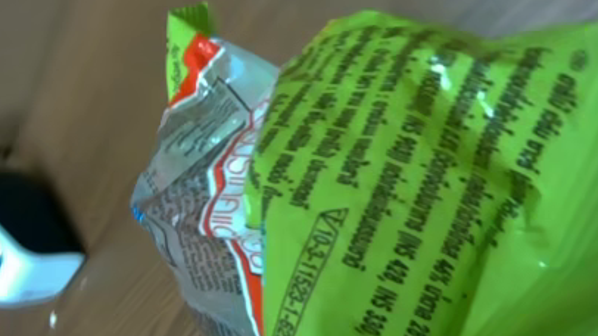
Of the two, point <558, 136> and point <58, 78>, which is closest to the camera?
Answer:
point <558, 136>
Of the two, point <424, 288> and point <16, 305>, which is closest to the camera?
Answer:
point <424, 288>
How much distance separates the camera from point <426, 184> (cm)?
Answer:
6.6 cm
Find the depth of point <273, 307>. Measure in cm.
Answer:
6.5 cm
what depth is point <520, 308> at
Measure in cm.
Answer:
6.4 cm
